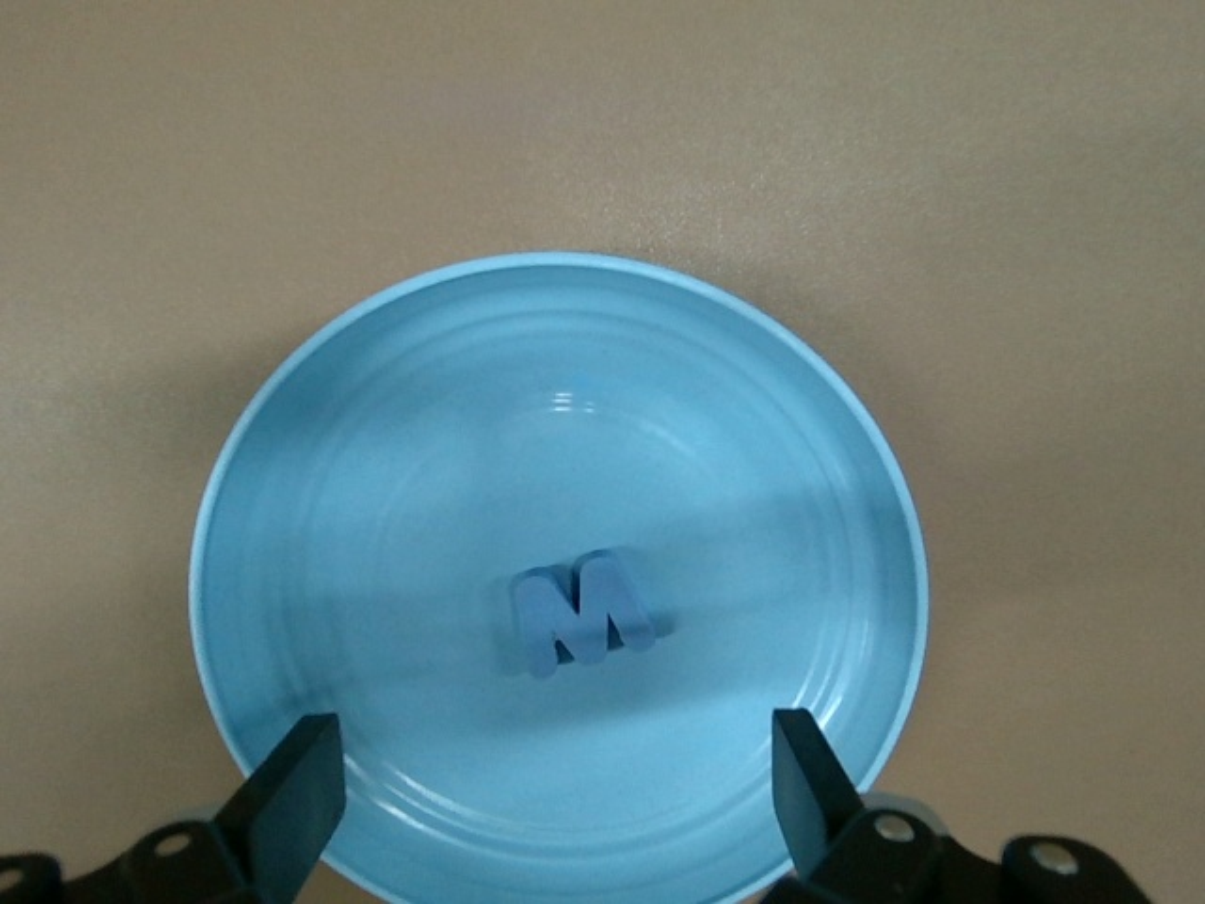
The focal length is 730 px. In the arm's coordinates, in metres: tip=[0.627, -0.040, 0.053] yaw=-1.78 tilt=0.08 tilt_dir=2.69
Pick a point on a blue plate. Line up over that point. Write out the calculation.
Blue plate: at (337, 473)
Where the gripper would land: (570, 635)
Offset right in the image ≈ -0.064 m
Offset up in the image ≈ 0.048 m
Image right, in the arm's axes = (cos(yaw), sin(yaw)) = (cos(-1.78), sin(-1.78)) = (-0.208, -0.978)
Image up, in the arm's axes = (-sin(yaw), cos(yaw)) = (0.978, -0.208)
Move = offset right · image right + offset up · image up = -0.064 · (-0.208, -0.978) + 0.048 · (0.978, -0.208) = (0.060, 0.053) m
Target = tip + move = (0.627, -0.040) + (0.060, 0.053) = (0.687, 0.013) m
Length of the move = √(0.060² + 0.053²) = 0.080 m
Lined up already (within 0.02 m)? 0.080 ≥ 0.02, so no
